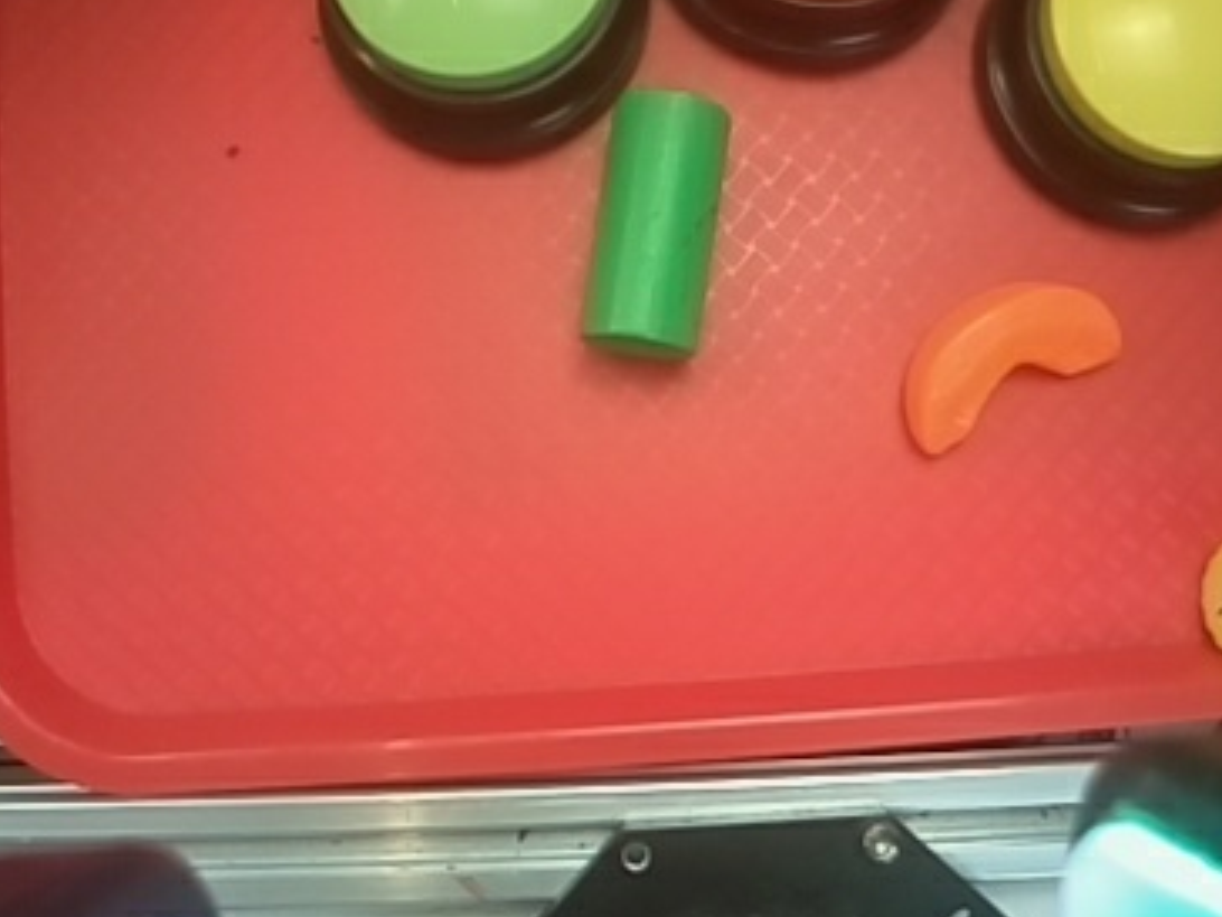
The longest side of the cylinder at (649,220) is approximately 6 centimeters.
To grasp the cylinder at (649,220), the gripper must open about 3 centimeters.
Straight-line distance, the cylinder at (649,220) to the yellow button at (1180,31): 14 centimeters.
